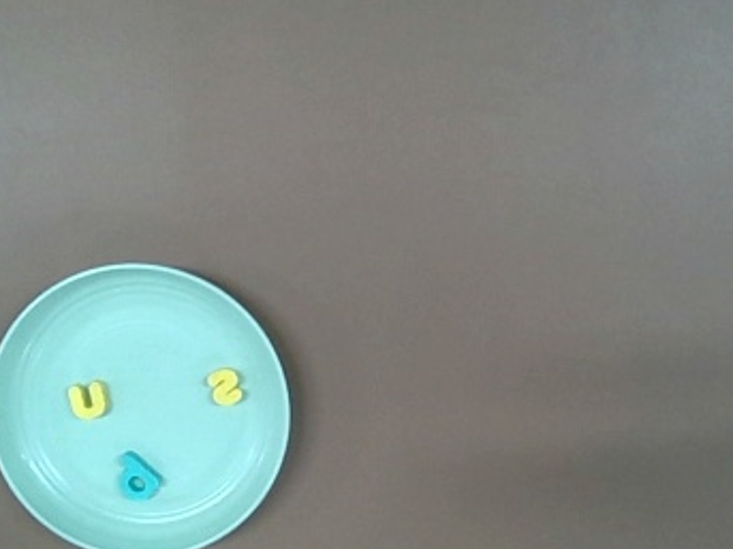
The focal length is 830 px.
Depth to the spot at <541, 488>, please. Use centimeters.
57.0 cm

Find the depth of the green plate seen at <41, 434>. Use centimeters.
54.5 cm

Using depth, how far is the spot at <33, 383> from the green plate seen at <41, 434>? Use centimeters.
3.6 cm

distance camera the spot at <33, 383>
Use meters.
0.540 m

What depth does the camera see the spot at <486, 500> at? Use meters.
0.569 m

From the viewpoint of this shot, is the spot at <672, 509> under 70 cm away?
yes

